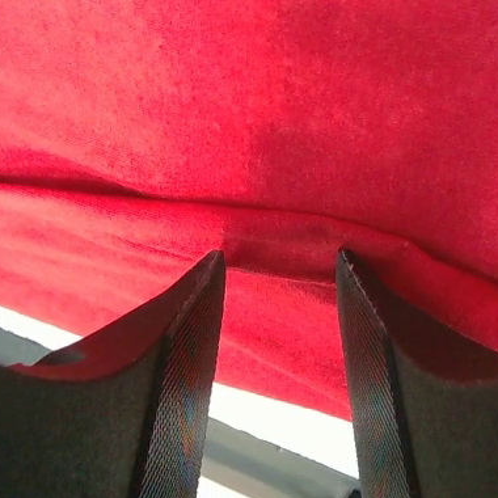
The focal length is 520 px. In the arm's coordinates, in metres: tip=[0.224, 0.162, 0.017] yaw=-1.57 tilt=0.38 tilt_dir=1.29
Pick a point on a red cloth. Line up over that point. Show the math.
Red cloth: pixel (434, 74)
Going straight down, the gripper lands at: (280, 260)
Error right in the image ≈ 0.030 m
Error up in the image ≈ 0.065 m
Image right, in the arm's axes = (cos(yaw), sin(yaw)) = (cos(-1.57), sin(-1.57)) = (0.001, -1.000)
Image up, in the arm's axes = (-sin(yaw), cos(yaw)) = (1.000, 0.001)
Move = error right × image right + error up × image up = 0.030 × (0.001, -1.000) + 0.065 × (1.000, 0.001) = (0.065, -0.030) m
Goal = tip + move = (0.224, 0.162) + (0.065, -0.030) = (0.289, 0.132) m
Length of the move = √(0.065² + (-0.030)²) = 0.072 m
Lined up already (within 0.02 m)? 0.072 ≥ 0.02, so no
